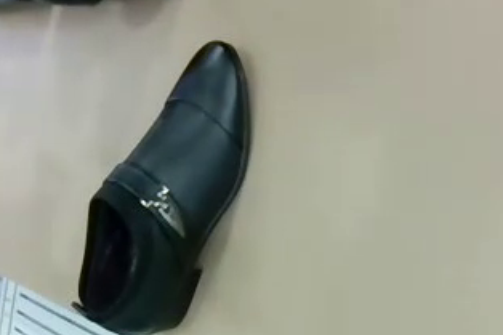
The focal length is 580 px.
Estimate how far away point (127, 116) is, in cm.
59.7
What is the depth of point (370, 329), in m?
0.439
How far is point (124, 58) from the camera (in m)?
0.608
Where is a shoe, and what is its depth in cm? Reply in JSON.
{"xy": [156, 210], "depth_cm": 46.5}
